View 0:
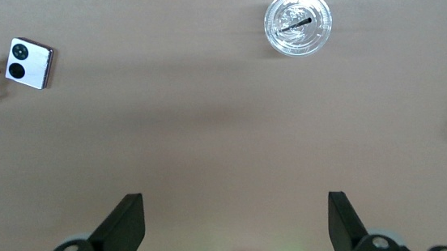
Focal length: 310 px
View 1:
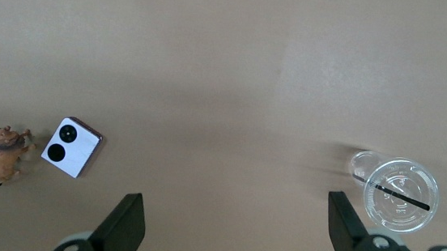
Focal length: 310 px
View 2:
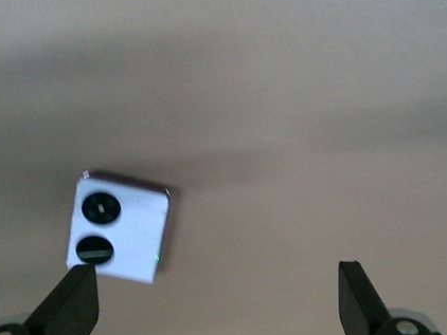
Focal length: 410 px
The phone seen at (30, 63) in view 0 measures 8.0 centimeters across.
